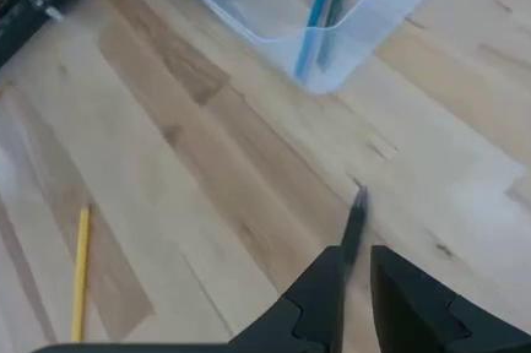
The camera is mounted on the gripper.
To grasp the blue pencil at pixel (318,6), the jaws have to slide left.
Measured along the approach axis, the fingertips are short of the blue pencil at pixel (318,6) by 27.3 centimeters.
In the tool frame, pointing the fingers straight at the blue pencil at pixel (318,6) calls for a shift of 1.1 centimeters left and 8.5 centimeters up.
